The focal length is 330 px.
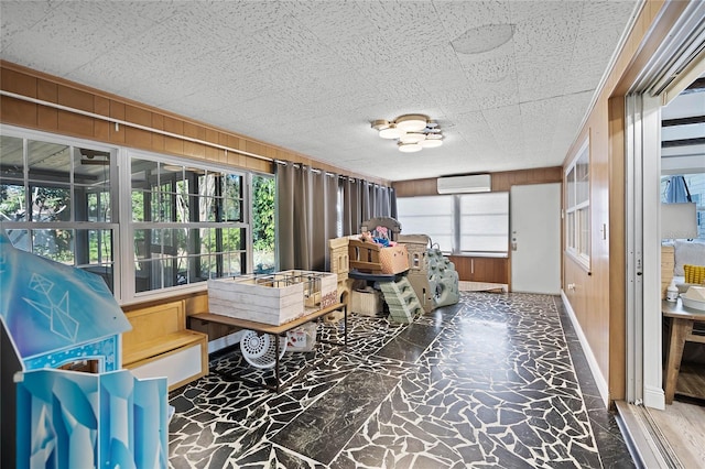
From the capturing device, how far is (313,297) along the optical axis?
331cm

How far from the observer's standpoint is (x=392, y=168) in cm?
578

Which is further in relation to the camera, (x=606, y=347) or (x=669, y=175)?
(x=669, y=175)

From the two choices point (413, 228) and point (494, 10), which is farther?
point (413, 228)

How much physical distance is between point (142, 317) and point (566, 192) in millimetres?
5860

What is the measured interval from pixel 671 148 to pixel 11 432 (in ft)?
16.9

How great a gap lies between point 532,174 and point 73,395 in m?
6.76

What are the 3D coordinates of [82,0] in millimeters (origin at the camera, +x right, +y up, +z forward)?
(-1219, 1055, 1482)

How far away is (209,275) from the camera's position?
11.6ft

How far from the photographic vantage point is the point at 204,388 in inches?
107

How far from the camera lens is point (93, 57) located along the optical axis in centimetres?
197

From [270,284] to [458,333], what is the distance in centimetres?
229

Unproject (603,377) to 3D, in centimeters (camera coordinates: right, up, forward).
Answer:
(186, -106, 245)

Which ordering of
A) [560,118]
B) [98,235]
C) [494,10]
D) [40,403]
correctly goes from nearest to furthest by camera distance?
[40,403], [494,10], [98,235], [560,118]

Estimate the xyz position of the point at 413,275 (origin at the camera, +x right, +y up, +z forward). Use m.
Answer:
(0.94, -0.63, 5.04)

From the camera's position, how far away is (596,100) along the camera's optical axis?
2.67 meters

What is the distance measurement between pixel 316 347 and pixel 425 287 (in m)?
2.10

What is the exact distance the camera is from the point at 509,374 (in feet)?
9.33

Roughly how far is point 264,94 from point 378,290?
3351 millimetres

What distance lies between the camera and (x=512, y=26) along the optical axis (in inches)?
67.1

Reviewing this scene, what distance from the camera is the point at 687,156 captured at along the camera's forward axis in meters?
3.63

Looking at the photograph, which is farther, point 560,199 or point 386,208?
point 386,208

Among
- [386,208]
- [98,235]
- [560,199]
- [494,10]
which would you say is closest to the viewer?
[494,10]
